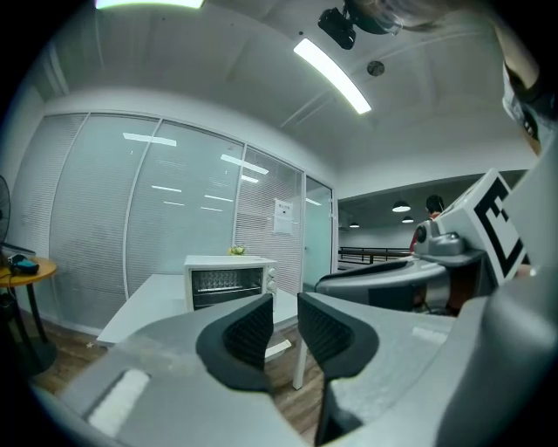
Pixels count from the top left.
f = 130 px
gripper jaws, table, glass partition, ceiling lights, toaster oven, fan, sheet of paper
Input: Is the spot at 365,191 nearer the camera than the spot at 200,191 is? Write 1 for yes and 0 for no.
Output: 0
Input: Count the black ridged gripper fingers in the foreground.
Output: Two fingers
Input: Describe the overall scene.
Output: This is a wide, fisheye view of an indoor room with glass partition walls, a wooden-looking floor and bright ceiling lights. A white appliance with a dark front window and knobs sits on a white table ahead, and a small round yellow table stands at the left. Two black ridged gripper fingers are in the foreground, and a white panel with a black square marker is at the right.
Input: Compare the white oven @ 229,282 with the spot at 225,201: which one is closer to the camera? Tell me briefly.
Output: It's the white oven @ 229,282.
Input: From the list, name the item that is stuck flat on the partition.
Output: Paper
